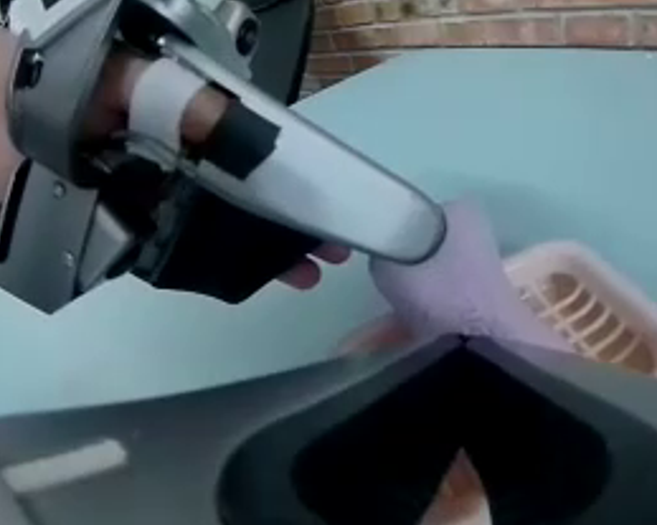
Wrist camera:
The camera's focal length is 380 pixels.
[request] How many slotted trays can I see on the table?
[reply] There is one slotted tray.
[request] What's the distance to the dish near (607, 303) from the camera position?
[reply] Approx. 128 mm.
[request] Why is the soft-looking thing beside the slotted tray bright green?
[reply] It's pale purple, not green.
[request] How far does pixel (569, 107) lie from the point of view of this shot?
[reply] Approx. 302 mm.
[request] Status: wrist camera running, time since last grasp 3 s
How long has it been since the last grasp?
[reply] 3 s
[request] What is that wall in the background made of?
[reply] Brick.
